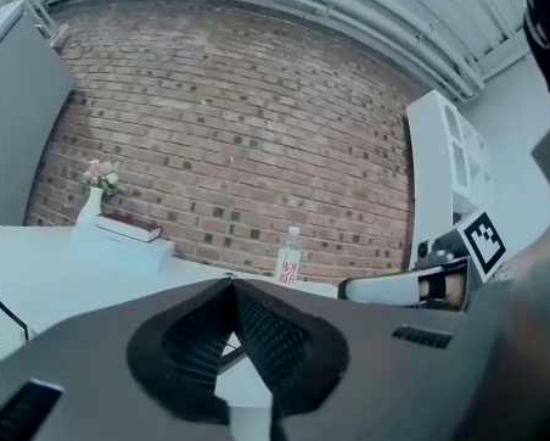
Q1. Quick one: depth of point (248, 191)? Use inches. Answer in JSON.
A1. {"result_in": 32.0}

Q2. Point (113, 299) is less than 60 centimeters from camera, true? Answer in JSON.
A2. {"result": true}

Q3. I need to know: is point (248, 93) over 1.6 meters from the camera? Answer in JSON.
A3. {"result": false}

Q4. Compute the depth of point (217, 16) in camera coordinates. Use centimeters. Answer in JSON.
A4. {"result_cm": 72.4}

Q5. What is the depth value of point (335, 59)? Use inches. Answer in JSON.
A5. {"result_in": 38.7}

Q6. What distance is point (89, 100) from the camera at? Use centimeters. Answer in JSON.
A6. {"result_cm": 52.9}

